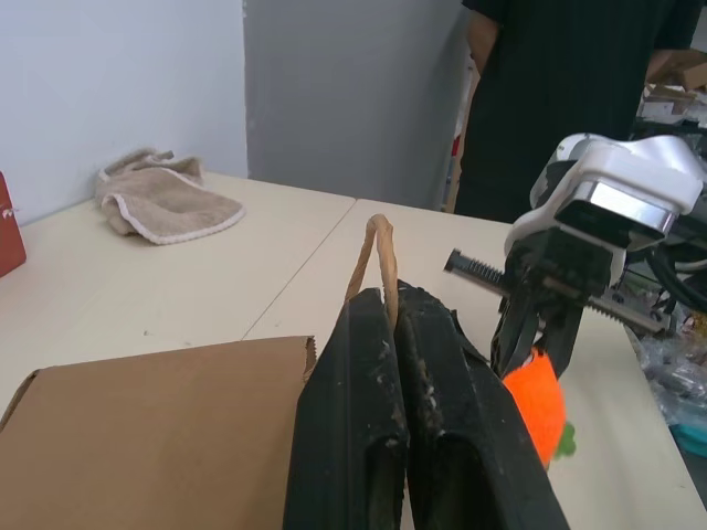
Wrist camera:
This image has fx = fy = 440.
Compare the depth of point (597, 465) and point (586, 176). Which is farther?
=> point (597, 465)
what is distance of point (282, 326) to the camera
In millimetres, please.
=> 456
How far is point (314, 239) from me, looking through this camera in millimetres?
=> 642
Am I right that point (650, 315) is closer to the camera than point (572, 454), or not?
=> Yes
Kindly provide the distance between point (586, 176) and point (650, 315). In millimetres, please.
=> 137
